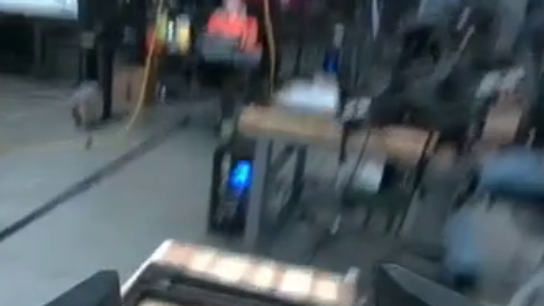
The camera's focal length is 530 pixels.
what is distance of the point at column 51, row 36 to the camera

That's 16.3 feet.

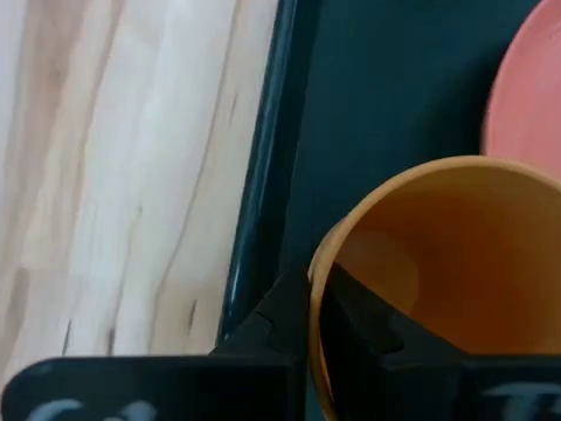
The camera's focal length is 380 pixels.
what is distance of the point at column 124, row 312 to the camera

That's 0.6 feet.

